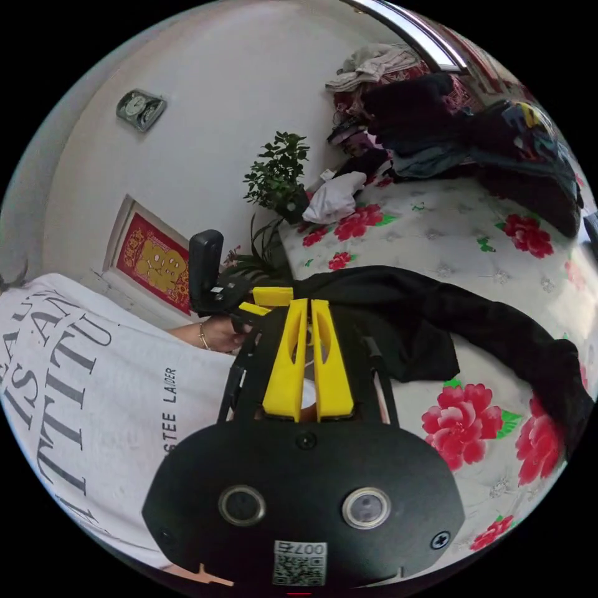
Between the surface at (241, 153) and the bed seen at (435, 236), the distance is one thousand seventy-two millimetres.
From the viewpoint of this photo, the surface at (241, 153) is seven hundred seventy millimetres away.
The bed seen at (435, 236) sits three hundred twenty-seven millimetres from the camera.
From the viewpoint of this photo, the surface at (365, 153) is seven hundred twenty-nine millimetres away.
Seen from the camera, the surface at (442, 258) lies at a depth of two hundred ninety-five millimetres.
The vector from the surface at (365, 153) to the surface at (308, 253) has a length of seven hundred forty-two millimetres.
